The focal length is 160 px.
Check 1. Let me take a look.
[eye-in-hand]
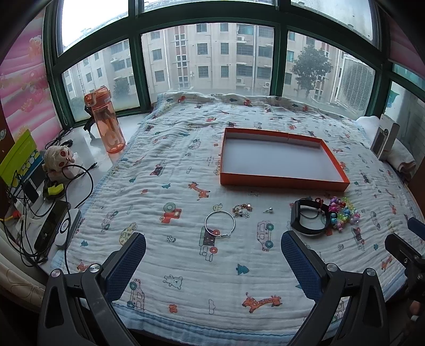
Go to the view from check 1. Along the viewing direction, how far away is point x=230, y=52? approximately 50.6 centimetres
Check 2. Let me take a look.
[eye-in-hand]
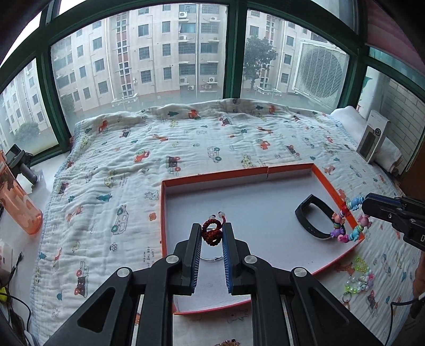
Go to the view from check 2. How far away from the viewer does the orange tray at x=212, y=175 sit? approximately 26.4 centimetres
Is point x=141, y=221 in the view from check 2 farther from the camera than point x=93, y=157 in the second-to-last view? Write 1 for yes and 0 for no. 0
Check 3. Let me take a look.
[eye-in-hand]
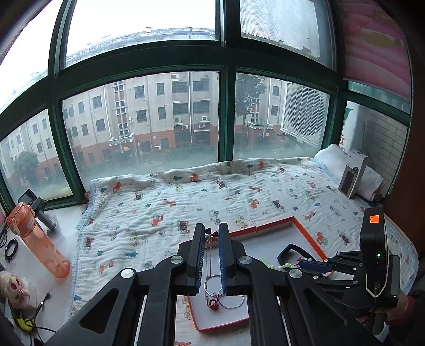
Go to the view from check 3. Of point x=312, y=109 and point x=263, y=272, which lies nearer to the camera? point x=263, y=272
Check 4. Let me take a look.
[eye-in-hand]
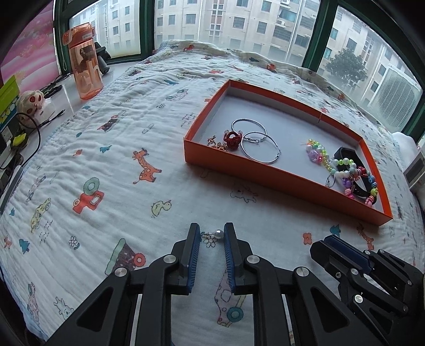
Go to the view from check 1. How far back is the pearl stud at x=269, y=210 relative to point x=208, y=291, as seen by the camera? approximately 9.2 centimetres
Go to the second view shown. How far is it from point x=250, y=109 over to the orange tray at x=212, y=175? approximately 33.3 centimetres
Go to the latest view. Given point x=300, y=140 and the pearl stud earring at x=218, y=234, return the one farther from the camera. point x=300, y=140
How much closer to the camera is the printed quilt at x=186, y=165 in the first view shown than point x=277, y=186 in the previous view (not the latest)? 18.8 centimetres
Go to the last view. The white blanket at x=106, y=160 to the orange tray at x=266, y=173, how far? approximately 17.4 centimetres
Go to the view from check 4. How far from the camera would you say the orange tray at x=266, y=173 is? approximately 14.3 centimetres
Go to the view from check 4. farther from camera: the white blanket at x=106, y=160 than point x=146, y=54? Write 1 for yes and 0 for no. 0
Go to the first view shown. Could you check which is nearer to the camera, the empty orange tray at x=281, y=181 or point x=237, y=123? the empty orange tray at x=281, y=181
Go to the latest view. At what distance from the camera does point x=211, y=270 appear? approximately 11.2 centimetres
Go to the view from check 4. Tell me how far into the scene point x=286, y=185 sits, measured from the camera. approximately 14.7 centimetres
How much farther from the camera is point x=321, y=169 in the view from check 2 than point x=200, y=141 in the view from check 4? 14.6 centimetres
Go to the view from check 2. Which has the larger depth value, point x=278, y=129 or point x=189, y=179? point x=278, y=129
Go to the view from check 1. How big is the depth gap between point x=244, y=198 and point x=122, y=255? approximately 21.9 centimetres
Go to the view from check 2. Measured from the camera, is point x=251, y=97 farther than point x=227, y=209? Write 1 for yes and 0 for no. 1
